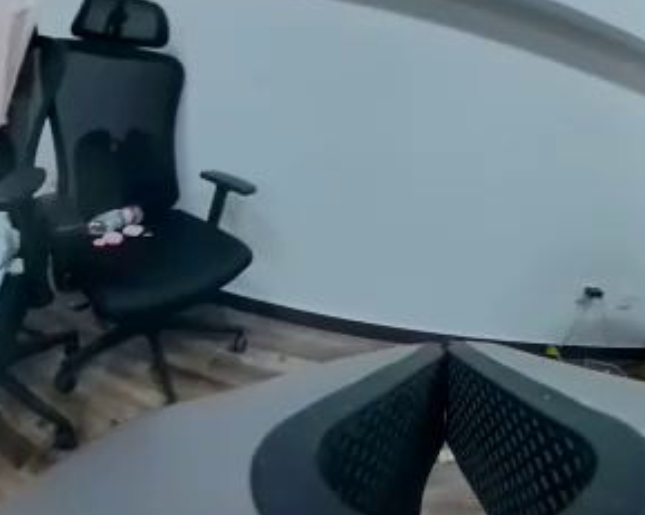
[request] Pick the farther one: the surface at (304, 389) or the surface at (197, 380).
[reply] the surface at (197, 380)
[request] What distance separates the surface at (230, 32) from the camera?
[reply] 113 centimetres
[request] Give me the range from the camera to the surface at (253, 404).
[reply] 8 centimetres
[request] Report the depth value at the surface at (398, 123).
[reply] 113 centimetres
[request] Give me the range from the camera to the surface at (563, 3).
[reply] 68 centimetres
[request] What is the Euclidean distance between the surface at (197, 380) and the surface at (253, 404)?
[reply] 132 centimetres
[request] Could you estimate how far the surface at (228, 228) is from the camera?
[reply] 147 centimetres
